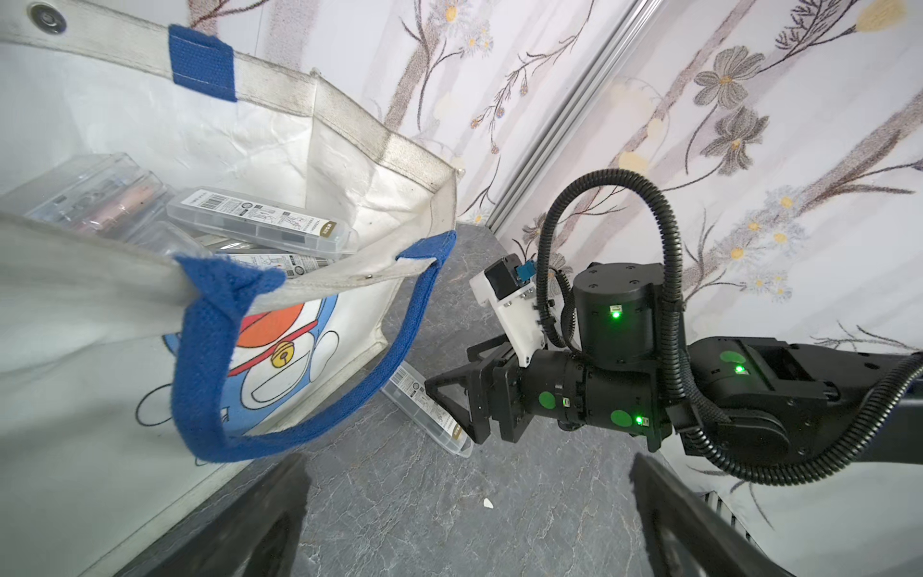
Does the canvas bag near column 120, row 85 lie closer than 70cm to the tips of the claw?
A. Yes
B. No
A
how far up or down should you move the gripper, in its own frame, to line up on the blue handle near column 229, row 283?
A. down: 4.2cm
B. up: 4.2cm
B
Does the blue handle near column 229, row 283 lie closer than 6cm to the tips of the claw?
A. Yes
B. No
B
